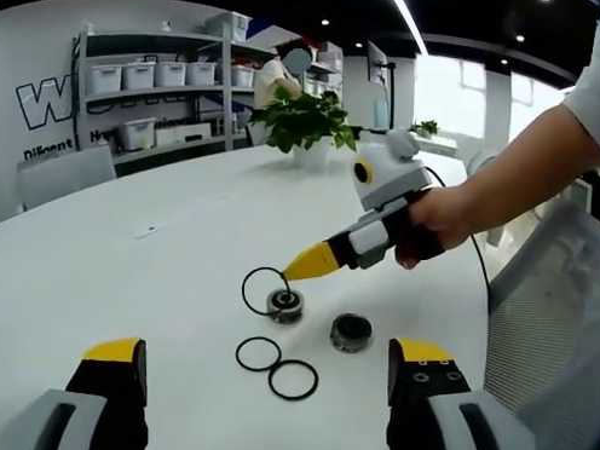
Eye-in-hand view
Checking: how far is the spot at (131, 206) from my camera right now? A rough figure will do. Spell it out.
Fifty-seven centimetres
What's the range from the camera to the spot at (156, 140)? A rough figure will do. Spell it out.
Two hundred twelve centimetres
distance camera the spot at (130, 139)
A rough figure will do. Spell it out.
One hundred eighty-three centimetres
Distance from camera: which is greater, the spot at (195, 310) or the spot at (333, 160)?
The spot at (333, 160)
What's the z-distance of the spot at (90, 310) from the camera? A rough figure will do. Spell it out.
Twenty-four centimetres
Distance of the spot at (362, 398) from the lens? A rough figure will do. Spell it out.
Eighteen centimetres
